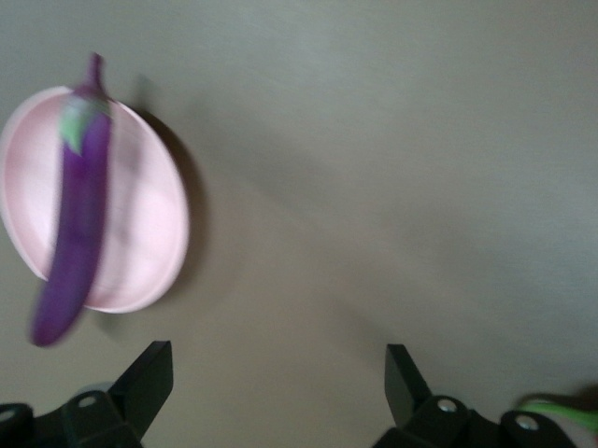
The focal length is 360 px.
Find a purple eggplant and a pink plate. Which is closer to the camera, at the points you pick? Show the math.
Purple eggplant: at (86, 121), depth ≈ 23.9 cm
Pink plate: at (146, 240), depth ≈ 32.1 cm
Comparison: 23.9 < 32.1
Answer: purple eggplant
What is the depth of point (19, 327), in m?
0.41
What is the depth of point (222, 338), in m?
0.34
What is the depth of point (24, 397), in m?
0.43
